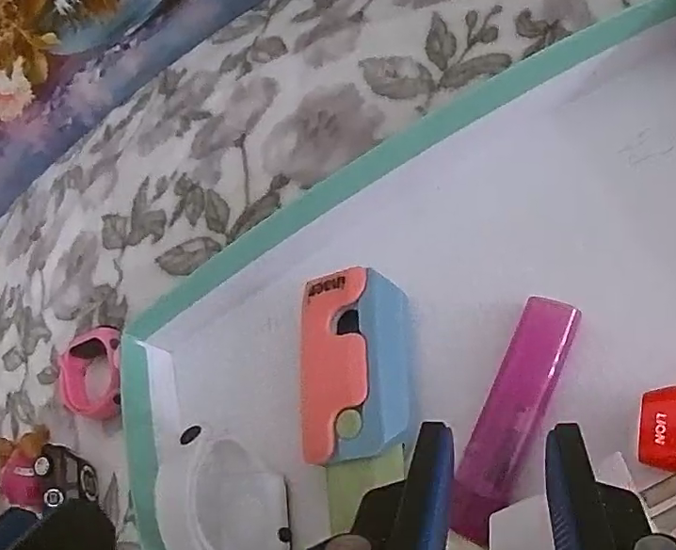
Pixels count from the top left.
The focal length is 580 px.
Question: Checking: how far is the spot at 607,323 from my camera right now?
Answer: The spot at 607,323 is at a depth of 6.7 in.

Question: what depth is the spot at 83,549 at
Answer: The spot at 83,549 is at a depth of 4.7 in.

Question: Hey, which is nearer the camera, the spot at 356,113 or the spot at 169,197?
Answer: Looking at the spot at 356,113 and the spot at 169,197, what sits nearer the lens is the spot at 356,113.

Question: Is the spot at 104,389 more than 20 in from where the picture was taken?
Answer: No

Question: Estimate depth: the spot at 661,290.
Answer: The spot at 661,290 sits 6.5 in from the camera.

